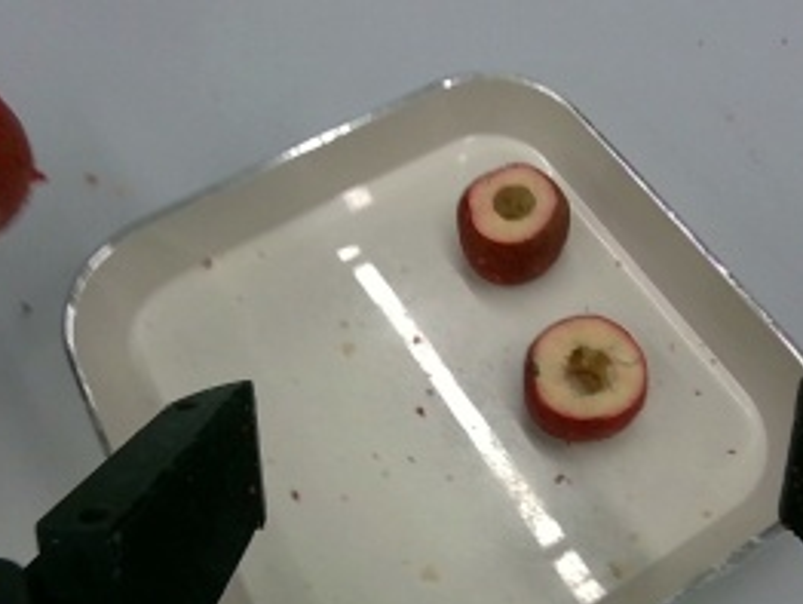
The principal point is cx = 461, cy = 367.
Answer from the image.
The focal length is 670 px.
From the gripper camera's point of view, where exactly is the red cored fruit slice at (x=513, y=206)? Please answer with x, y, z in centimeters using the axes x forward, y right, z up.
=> (17.7, 1.4, 4.3)
